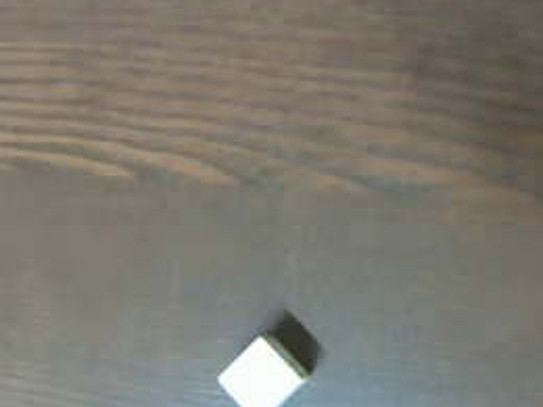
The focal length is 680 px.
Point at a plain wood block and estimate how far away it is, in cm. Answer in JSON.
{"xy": [264, 376], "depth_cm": 32.8}
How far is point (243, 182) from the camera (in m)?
0.38
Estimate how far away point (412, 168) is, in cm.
36.2
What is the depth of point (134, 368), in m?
0.37
